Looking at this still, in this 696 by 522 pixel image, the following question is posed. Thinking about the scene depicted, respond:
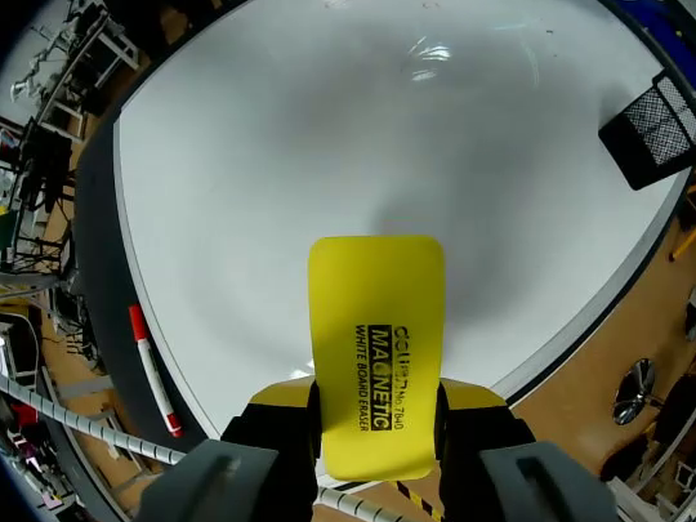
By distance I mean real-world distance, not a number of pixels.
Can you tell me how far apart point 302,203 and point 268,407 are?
14.9cm

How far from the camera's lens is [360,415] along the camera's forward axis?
9.5cm

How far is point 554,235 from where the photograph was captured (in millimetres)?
161

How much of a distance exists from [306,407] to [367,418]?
0.027 meters

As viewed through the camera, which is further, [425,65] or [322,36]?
[322,36]

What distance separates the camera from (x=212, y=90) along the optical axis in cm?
23.7

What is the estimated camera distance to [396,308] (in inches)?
3.75

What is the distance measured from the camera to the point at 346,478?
9.5 cm

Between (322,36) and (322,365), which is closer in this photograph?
(322,365)

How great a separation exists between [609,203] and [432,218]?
0.563 feet

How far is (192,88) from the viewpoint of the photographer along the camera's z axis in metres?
0.247

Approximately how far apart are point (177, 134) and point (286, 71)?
14.1 cm

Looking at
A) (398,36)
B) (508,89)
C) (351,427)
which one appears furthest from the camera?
(398,36)

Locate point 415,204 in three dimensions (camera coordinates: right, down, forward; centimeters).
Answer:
(4.7, -4.0, 18.3)

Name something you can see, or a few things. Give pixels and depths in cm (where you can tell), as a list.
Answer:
- eraser (378, 340): 9.5 cm
- marker (150, 362)
- whiteboard (346, 116): 20.0 cm

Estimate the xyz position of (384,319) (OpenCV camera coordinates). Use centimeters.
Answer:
(1.3, 2.1, 9.6)

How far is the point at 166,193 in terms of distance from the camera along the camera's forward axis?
0.759 ft

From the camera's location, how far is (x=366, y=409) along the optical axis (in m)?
0.095
